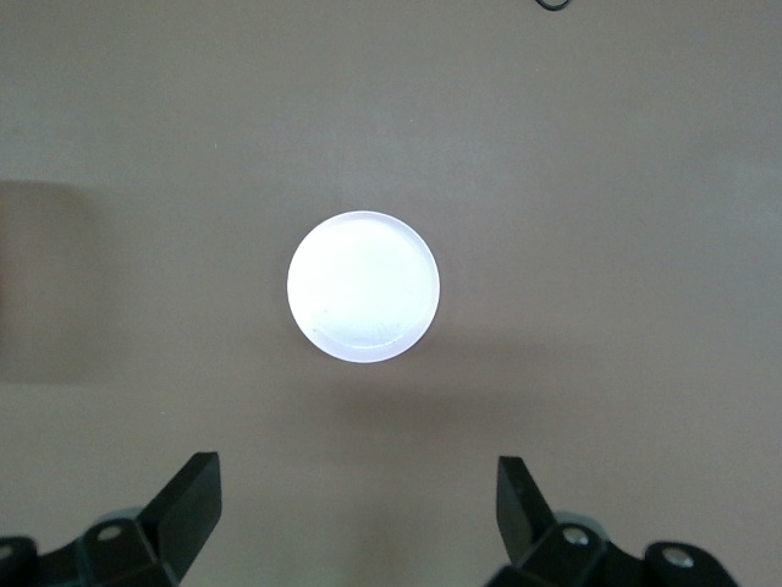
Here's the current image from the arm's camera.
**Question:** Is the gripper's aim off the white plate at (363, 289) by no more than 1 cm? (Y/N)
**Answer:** N.

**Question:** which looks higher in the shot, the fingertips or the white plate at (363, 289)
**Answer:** The white plate at (363, 289).

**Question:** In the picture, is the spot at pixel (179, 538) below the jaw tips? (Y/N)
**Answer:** Y.

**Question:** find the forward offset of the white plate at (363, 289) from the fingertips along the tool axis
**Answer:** 42.8 cm.

